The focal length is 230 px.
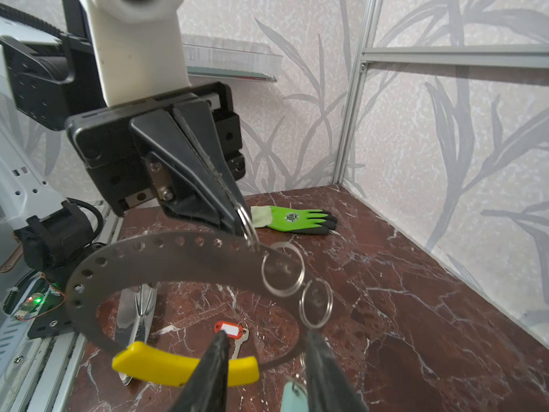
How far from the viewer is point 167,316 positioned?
38.9 centimetres

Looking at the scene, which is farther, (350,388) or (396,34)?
(396,34)

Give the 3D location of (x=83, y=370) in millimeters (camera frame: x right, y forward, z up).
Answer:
(-269, 311, -217)

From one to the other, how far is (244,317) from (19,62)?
0.395m

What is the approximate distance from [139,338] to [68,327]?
0.121 metres

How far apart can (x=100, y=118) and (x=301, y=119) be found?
0.711 metres

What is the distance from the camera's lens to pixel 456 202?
21.38 inches

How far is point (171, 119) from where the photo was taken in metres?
0.124

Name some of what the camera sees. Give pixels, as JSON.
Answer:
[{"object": "keyring", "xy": [231, 330]}]

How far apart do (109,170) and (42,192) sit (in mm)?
316

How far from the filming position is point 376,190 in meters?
0.758

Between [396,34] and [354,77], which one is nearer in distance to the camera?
[396,34]

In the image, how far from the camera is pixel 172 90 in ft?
0.478

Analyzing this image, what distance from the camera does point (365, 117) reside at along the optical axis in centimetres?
76.4

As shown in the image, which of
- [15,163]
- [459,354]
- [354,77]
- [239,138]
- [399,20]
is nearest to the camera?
[239,138]

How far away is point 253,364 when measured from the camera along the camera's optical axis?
13.9 centimetres

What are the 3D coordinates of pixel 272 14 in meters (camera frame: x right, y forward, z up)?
(-0.006, 0.616, 0.473)

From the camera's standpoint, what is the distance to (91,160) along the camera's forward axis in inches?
4.73
